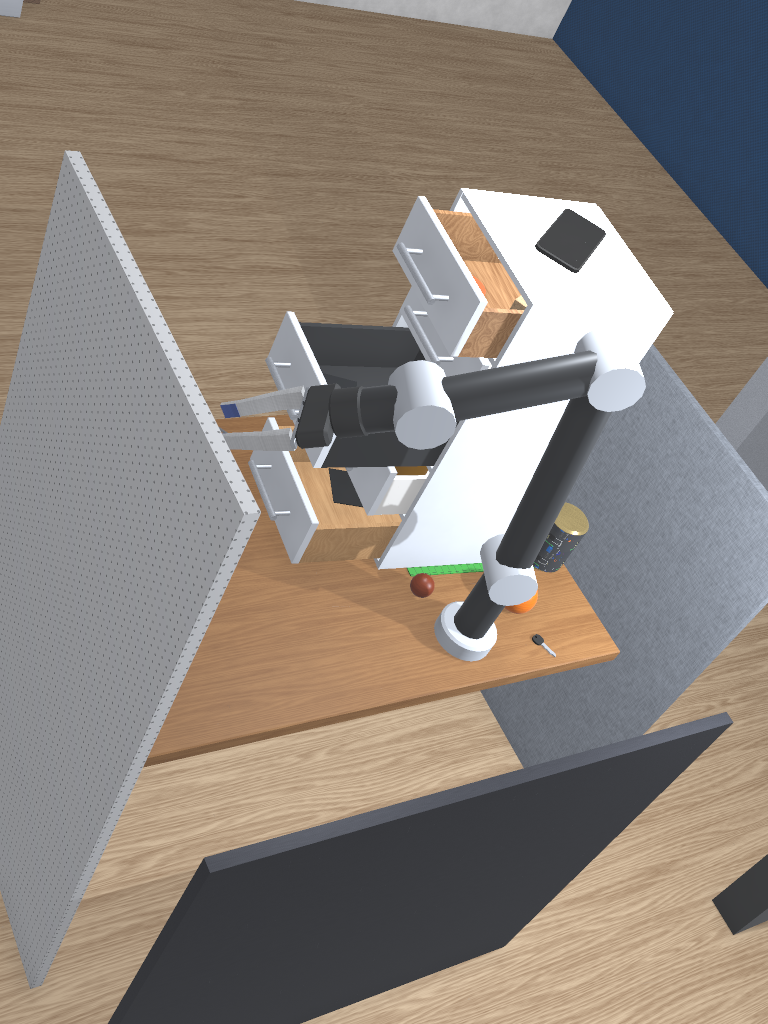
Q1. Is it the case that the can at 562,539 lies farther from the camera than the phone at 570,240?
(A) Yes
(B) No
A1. A

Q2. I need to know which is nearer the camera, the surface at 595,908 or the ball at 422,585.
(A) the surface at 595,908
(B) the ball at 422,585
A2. B

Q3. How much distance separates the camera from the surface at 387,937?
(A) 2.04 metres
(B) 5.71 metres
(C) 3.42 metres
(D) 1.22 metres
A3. A

